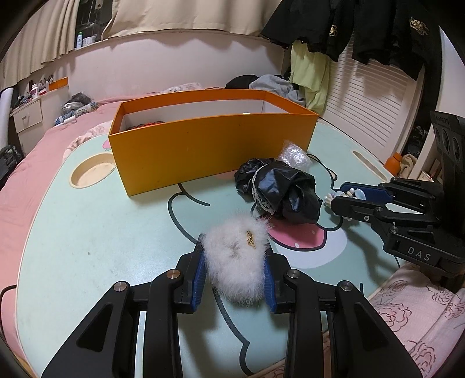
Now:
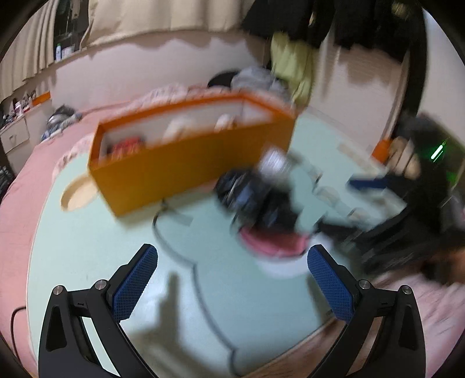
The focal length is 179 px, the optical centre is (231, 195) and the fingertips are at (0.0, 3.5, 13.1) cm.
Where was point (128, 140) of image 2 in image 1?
[149, 122]
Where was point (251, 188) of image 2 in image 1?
[275, 173]
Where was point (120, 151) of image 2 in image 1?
[142, 128]
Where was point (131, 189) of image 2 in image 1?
[149, 168]
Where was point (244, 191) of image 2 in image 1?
[267, 176]
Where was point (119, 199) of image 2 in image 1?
[135, 177]
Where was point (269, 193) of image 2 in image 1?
[295, 177]
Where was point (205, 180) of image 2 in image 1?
[224, 170]
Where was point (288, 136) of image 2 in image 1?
[309, 135]
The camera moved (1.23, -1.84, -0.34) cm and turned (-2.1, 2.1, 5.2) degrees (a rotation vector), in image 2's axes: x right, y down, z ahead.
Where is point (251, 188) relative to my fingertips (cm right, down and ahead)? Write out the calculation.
Match in image 1: (275, 173)
Lens distortion: small
Corrected for the turn = (275, 173) rotated by (2.1, -2.1, -5.2) degrees = (266, 163)
Shift in y = 163 - 188 = -25 px
Pixels from centre = 163 - 195 = -32 px
Depth = (focal length * move down - pixels from centre * move ahead) / shift = (179 * (-1.84) - (-32) * (-0.34)) / (-25) = (-329.36 - 10.88) / (-25) = -340.24 / (-25) = 13.6 cm
Right of the camera = (x - centre x) * depth / focal length = (251 - 231) * 13.6 / 179 = 1.5 cm
Down from the camera = (y - centre y) * depth / focal length = (188 - 195) * 13.6 / 179 = -0.5 cm
From the fingertips = (right, down, depth) - fingertips = (1.5, -0.5, 13.6) - (0.0, 3.5, 13.1) = (1.5, -4.0, 0.5) cm
Between the fingers? no
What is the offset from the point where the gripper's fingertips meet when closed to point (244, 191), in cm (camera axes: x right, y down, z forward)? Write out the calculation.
Match in image 1: (267, 176)
Lens distortion: small
Corrected for the turn = (267, 176) rotated by (2.1, -2.1, -5.2) degrees = (258, 167)
Shift in y = 167 - 191 = -24 px
Pixels from centre = 167 - 195 = -28 px
Depth = (focal length * move down - pixels from centre * move ahead) / shift = (179 * (-1.84) - (-28) * (-0.34)) / (-24) = (-329.36 - 9.52) / (-24) = -338.88 / (-24) = 14.1 cm
Right of the camera = (x - centre x) * depth / focal length = (244 - 231) * 14.1 / 179 = 1.0 cm
Down from the camera = (y - centre y) * depth / focal length = (191 - 195) * 14.1 / 179 = -0.3 cm
From the fingertips = (right, down, depth) - fingertips = (1.0, -0.3, 14.1) - (0.0, 3.5, 13.1) = (1.0, -3.8, 1.0) cm
Between the fingers? no
